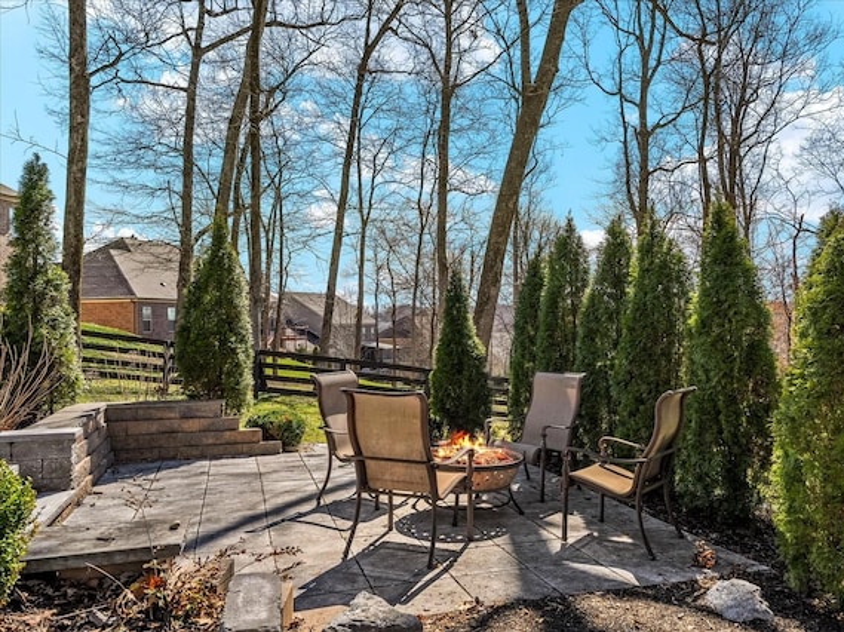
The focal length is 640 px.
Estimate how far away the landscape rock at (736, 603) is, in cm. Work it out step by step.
Edges: (708, 588), (774, 617)
Actual size ≈ 32.3 cm
Size in pixels = √((774 - 708)² + (617 - 588)²) = 72 px
Depth = focal length × actual size / size in pixels = 640 × 32.3 / 72 = 287.1 cm
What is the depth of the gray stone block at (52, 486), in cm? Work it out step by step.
Edges: (32, 486), (70, 485)
Actual size ≈ 26.9 cm
Size in pixels = √((70 - 32)² + (486 - 485)²) = 38 px
Depth = focal length × actual size / size in pixels = 640 × 26.9 / 38 = 453.1 cm
